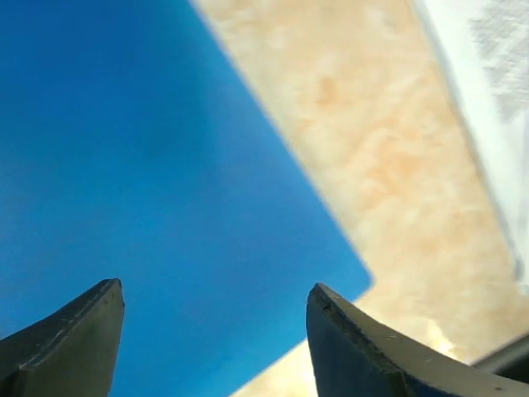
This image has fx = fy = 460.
To get my fingers lined up with the folder at [20, 120], which way and how far do I move sideways?
Left by 9.8 cm
How far does the arm still need to advance before the fingertips are even with the folder at [20, 120]?
11.4 cm
